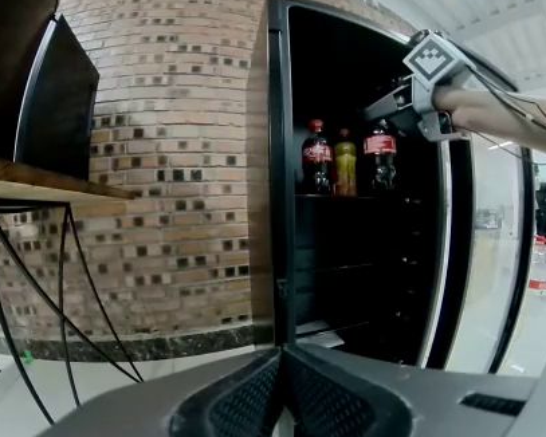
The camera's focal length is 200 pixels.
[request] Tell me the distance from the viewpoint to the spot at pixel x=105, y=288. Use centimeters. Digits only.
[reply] 71.3
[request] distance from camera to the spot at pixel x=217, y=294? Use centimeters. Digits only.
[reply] 85.8
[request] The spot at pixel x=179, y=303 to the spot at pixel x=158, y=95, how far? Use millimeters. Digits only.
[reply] 933
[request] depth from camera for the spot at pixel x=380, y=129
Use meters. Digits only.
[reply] 0.418
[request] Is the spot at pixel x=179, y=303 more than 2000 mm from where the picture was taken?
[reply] No.
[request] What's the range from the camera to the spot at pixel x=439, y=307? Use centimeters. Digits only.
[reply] 35.3
